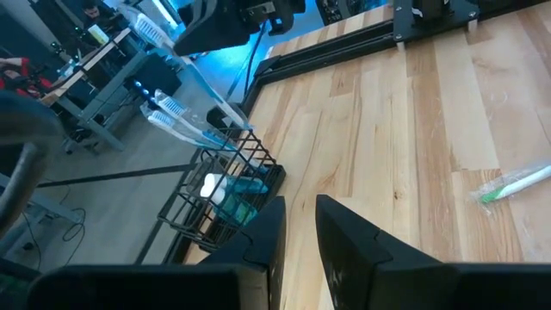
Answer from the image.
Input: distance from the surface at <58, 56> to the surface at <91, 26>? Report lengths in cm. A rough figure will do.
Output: 59 cm
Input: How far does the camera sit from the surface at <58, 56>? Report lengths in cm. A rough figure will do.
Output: 322 cm
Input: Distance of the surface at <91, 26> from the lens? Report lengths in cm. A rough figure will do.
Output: 308 cm
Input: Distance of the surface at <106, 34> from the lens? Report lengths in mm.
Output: 3157 mm
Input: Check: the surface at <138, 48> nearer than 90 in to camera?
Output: no
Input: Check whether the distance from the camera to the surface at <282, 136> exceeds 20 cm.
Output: yes
